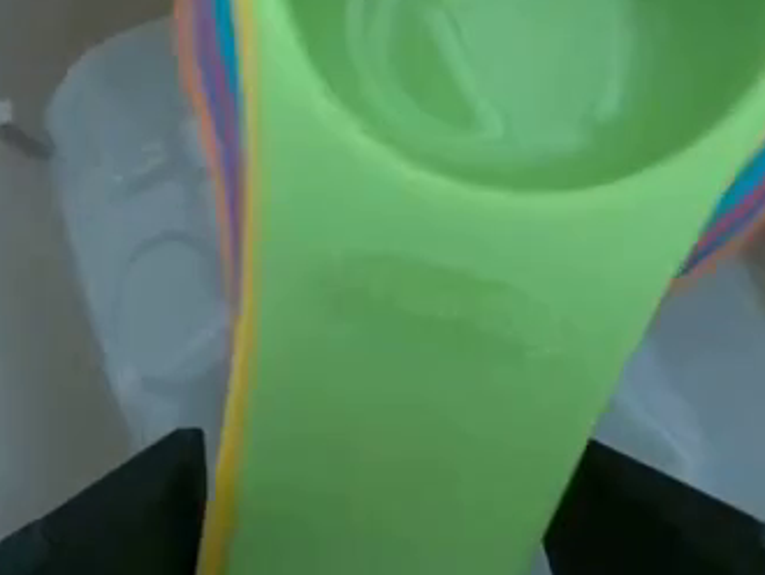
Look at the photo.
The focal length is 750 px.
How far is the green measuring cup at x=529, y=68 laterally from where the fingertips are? 1.6 cm right
